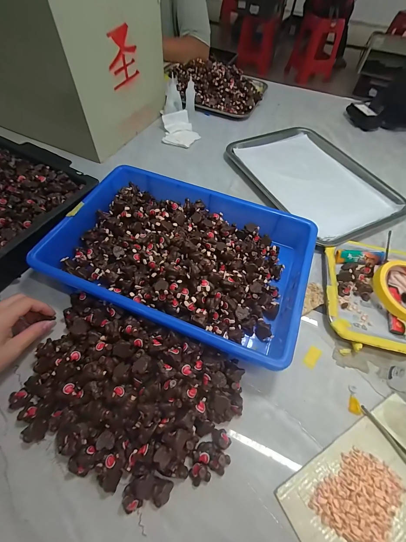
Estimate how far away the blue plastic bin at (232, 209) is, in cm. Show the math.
Edge pixels: (29, 252), (297, 338)
Physical size ≈ 45.2 cm
Apparent size = sqrt((297 - 29)^2 + (338 - 252)^2) = 281 px
Focal length ≈ 240 px
Depth = focal length * physical size / apparent size = 240 * 45.2 / 281 = 38.6 cm
